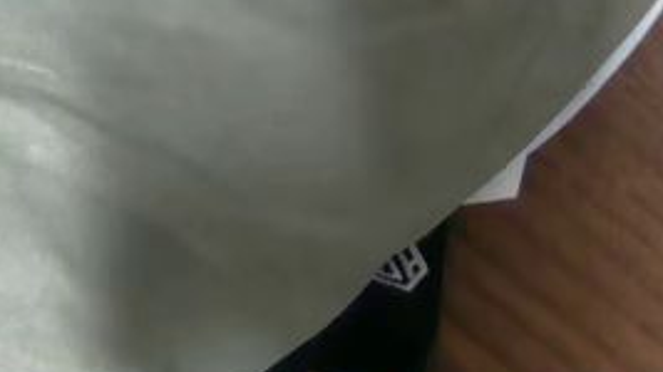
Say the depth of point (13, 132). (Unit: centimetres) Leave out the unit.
15.4
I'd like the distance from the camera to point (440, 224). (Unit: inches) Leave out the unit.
8.7
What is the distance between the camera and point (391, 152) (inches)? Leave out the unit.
7.4
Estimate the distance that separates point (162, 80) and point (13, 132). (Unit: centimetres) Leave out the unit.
3.2
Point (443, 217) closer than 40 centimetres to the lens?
yes
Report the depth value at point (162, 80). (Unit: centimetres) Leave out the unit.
16.6
